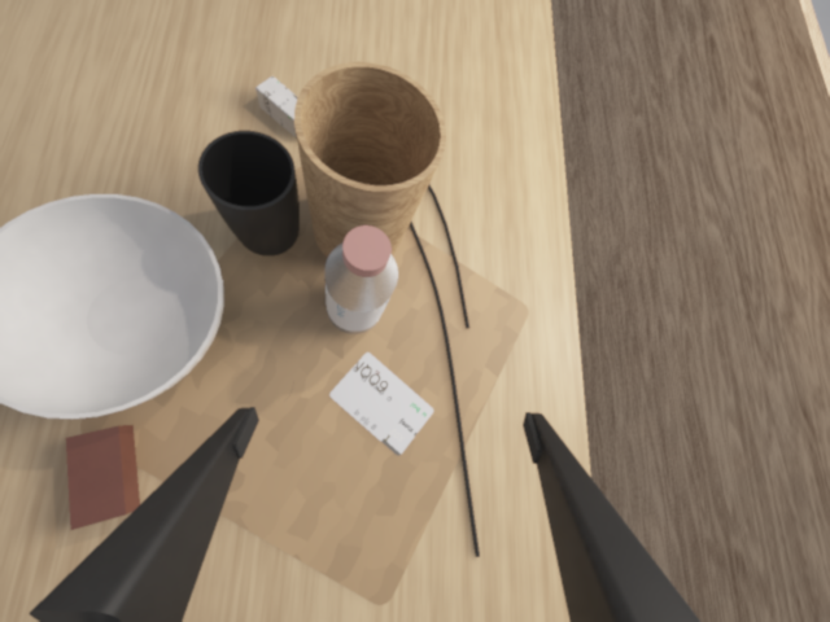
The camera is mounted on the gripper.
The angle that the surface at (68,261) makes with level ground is 45°.
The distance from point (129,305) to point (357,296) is 218 millimeters.
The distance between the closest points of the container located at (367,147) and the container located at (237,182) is 6 millimeters.
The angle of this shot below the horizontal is 71°.
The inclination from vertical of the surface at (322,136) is 2°.
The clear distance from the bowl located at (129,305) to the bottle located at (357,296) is 78 millimeters.
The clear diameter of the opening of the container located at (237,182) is 62 millimeters.
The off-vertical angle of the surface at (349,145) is 2°.
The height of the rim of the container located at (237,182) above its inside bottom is 92 millimeters.
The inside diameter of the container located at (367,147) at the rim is 92 millimeters.
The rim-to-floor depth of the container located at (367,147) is 151 millimeters.
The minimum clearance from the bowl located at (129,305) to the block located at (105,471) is 18 millimeters.
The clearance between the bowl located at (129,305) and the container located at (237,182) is 21 millimeters.
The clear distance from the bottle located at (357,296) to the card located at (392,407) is 20 millimeters.
